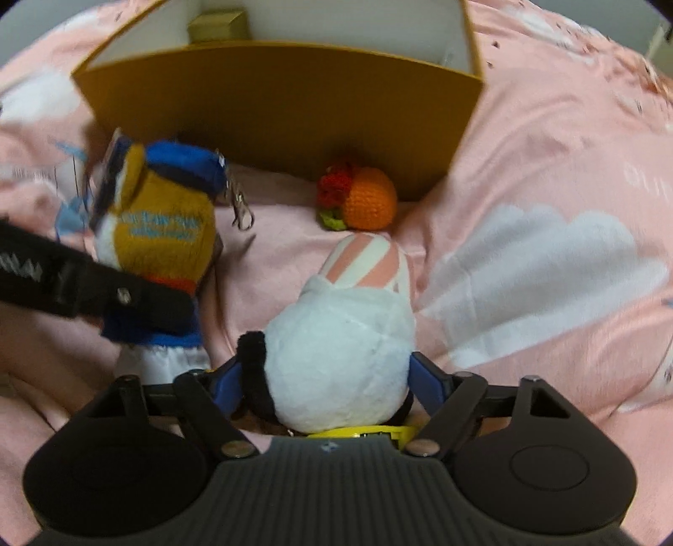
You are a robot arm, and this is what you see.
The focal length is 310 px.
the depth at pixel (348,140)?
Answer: 7.2 inches.
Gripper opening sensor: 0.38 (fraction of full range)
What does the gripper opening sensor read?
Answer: The gripper opening sensor reads 0.38 of full range.
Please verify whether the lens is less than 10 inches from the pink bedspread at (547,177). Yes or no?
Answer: Yes.
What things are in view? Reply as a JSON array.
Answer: ["black gripper", "white plush toy", "blue and mustard plush toy", "orange crochet ball", "open box", "pink bedding"]
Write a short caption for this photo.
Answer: A black gripper reaches around a white plush toy on pink bedding, near an open box.
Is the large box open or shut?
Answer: Open at the top
